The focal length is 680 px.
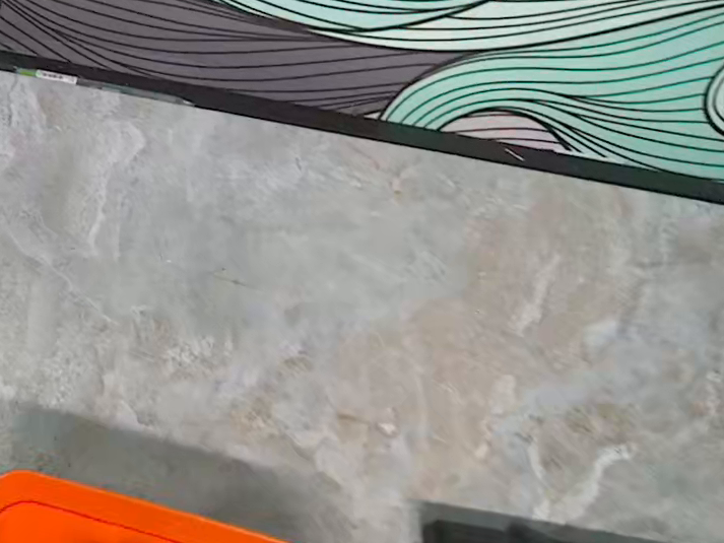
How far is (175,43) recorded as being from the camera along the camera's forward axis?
1.682 feet

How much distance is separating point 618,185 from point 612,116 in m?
0.053

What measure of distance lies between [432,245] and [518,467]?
140 millimetres

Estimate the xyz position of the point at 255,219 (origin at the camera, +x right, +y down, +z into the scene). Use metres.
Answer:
(-0.075, -0.033, 0.475)

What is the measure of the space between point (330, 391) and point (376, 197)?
0.491ft

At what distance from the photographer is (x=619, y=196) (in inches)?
23.68

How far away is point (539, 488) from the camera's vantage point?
450 millimetres

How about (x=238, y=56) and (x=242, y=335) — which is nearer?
(x=242, y=335)

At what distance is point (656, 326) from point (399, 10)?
0.866 feet

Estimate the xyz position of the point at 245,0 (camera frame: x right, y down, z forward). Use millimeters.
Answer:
(-85, -188, 491)

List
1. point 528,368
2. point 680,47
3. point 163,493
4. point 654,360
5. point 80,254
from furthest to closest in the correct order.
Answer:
point 680,47
point 654,360
point 528,368
point 80,254
point 163,493

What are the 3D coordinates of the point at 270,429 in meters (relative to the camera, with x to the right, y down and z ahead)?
(-0.055, 0.083, 0.406)

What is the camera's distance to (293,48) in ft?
1.744

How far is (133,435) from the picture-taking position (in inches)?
14.77

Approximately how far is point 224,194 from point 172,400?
147 millimetres

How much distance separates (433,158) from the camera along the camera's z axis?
1.839 feet

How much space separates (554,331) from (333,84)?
22.9cm

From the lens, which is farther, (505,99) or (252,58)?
(505,99)

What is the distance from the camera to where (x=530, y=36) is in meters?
0.547

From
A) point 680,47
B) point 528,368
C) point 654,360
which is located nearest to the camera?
point 528,368

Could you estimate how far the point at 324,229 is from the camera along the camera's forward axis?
0.490 meters

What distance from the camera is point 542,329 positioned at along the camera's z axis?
20.12 inches

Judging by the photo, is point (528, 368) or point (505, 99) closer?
point (528, 368)
